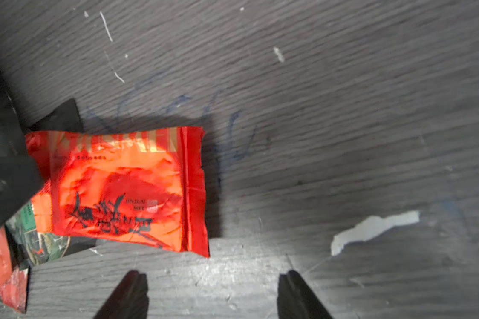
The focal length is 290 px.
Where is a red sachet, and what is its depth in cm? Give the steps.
Location: (122, 190)
Endpoints: (115, 135), (118, 240)
Span in pixels = sqrt((118 - 115)^2 + (240 - 135)^2) = 105 px
True span ≈ 4.8 cm
Depth = focal length * true span / span in pixels = 290 * 4.8 / 105 = 13.3 cm
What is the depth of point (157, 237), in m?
0.13
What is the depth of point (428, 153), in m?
0.10
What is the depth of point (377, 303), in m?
0.11
